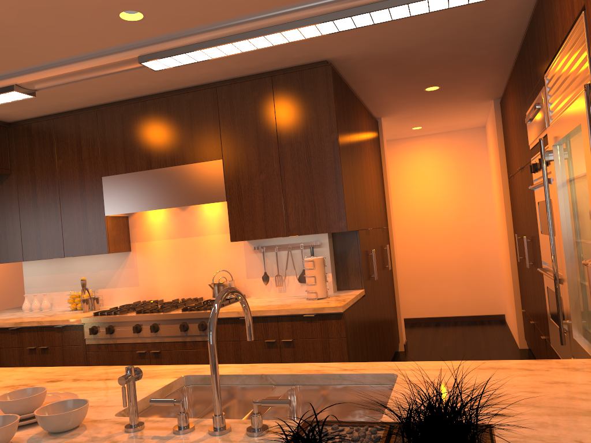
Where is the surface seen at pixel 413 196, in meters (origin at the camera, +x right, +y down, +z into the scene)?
(1.65, -0.35, 7.15)

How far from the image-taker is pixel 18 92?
53.8 inches

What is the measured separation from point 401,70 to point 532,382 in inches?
121

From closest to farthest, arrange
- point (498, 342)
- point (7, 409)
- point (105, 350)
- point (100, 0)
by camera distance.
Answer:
1. point (7, 409)
2. point (100, 0)
3. point (105, 350)
4. point (498, 342)

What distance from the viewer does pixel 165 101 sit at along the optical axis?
396cm

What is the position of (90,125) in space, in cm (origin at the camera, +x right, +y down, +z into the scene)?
(-167, -78, 418)

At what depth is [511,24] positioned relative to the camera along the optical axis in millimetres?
3271

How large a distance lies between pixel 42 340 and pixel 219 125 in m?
2.12

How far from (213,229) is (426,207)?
12.6ft

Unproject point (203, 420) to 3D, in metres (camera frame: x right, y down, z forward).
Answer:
(-0.24, 0.52, 1.35)

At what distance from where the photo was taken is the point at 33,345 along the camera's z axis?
12.9 feet

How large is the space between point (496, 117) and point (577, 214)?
320 cm

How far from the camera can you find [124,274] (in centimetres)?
444

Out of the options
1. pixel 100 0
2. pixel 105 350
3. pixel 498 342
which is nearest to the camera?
pixel 100 0

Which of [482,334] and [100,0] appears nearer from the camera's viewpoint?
[100,0]

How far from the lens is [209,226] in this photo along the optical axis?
13.7 feet

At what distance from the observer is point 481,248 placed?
22.6 feet

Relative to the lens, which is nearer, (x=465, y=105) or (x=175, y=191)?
(x=175, y=191)

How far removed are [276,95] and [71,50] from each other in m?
1.36

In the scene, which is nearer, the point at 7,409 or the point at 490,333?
the point at 7,409

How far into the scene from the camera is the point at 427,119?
6.04 metres

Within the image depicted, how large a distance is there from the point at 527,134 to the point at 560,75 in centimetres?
115

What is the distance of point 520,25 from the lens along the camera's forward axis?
10.8ft
